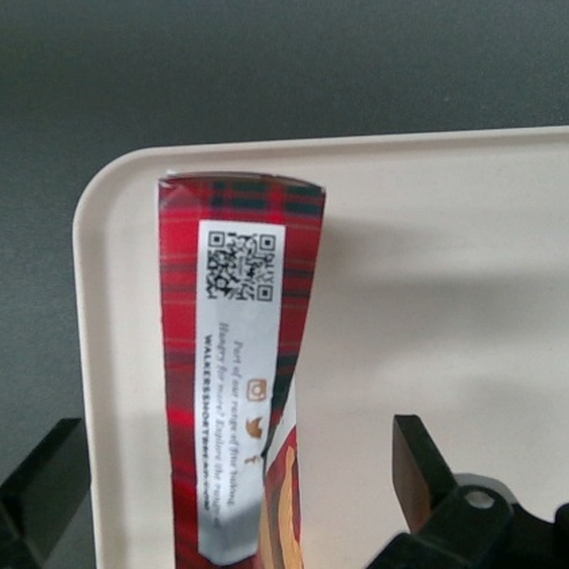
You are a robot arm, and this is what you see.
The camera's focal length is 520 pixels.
Given the wrist camera frame, should the end effector be moved up or down to point directly at the tray at <515, 301>?
Up, toward the tray at <515, 301>.
Euclidean distance, fingertips → the red cookie box?
About 6.0 centimetres.
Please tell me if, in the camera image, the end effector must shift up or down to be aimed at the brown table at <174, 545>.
I don't see any brown table in this image.
